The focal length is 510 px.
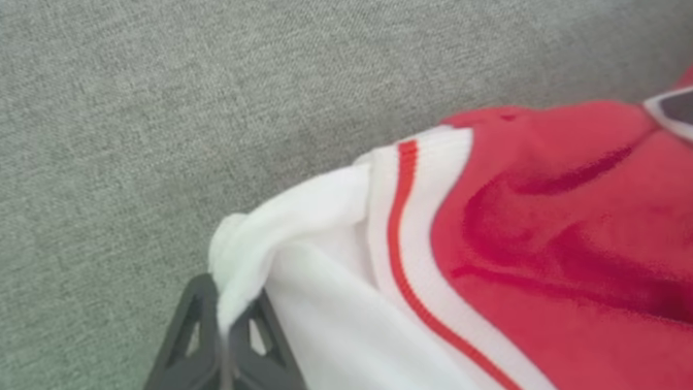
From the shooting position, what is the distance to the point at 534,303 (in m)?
0.11

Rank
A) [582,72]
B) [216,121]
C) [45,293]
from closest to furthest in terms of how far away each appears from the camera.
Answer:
[45,293], [216,121], [582,72]

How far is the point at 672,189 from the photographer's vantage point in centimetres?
10.6

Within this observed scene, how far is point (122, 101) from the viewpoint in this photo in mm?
123

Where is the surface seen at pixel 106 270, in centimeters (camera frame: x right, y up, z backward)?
(-5.5, -1.7, -10.9)

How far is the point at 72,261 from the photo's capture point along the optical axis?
0.351ft

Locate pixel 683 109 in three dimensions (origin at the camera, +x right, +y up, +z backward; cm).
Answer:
(6.1, 1.5, -10.8)

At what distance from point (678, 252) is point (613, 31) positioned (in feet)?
0.28

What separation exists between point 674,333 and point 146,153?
0.403 feet

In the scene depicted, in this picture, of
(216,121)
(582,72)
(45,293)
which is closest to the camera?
(45,293)

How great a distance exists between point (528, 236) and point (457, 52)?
0.07 m

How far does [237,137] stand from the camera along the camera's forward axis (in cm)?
12.8

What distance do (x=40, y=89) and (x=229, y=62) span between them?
5.0cm

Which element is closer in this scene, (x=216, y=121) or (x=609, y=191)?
(x=609, y=191)

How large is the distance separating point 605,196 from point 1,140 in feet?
0.44

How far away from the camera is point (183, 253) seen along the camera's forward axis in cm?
11.5

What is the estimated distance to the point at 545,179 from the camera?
107 millimetres

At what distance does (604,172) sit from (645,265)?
0.02 metres

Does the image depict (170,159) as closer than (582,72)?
Yes

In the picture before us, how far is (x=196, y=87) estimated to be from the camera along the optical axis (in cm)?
13.0

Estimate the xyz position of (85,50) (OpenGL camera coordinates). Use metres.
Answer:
(-0.068, 0.039, -0.125)

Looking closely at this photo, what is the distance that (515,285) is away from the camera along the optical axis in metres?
0.11

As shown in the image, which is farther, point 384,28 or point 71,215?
point 384,28
